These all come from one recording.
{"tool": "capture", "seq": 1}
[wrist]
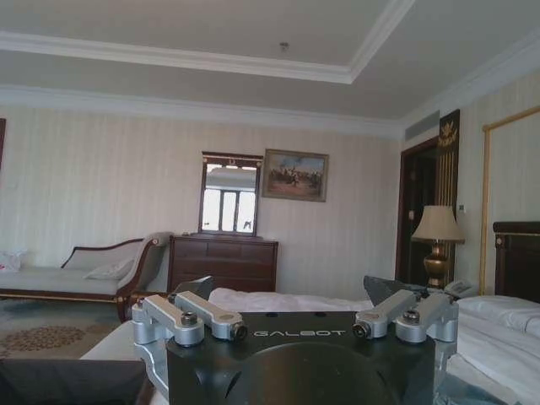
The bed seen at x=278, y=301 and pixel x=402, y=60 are 2.2m apart.
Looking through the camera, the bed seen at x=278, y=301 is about 1.9m away.
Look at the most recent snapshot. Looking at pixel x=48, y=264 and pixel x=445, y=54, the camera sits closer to pixel x=445, y=54.
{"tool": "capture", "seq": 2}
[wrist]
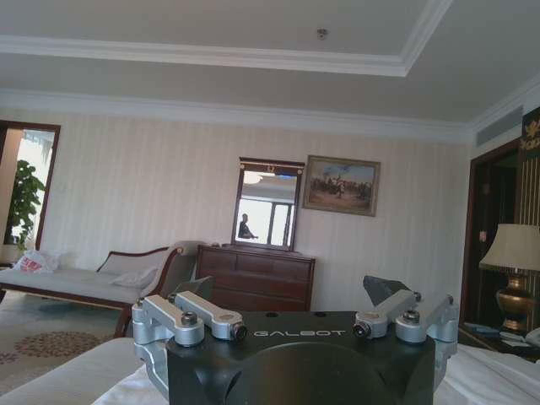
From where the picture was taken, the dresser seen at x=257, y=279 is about 3.2m away.
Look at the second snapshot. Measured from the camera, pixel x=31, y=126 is 4.1m away.
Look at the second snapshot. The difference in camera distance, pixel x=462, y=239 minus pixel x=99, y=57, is 0.5m.
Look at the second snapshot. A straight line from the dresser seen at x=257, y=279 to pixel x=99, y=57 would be 2.5m long.
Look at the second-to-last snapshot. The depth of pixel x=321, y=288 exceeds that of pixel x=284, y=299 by 2.1m.
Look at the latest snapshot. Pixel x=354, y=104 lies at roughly 3.4m from the camera.
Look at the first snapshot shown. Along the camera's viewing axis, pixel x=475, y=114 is 2.9m out.
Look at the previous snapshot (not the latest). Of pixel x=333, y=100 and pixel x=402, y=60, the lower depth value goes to pixel x=402, y=60.
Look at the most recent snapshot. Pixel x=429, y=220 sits 3.5m from the camera.
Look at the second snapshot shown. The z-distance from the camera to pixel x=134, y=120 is 4.0m.
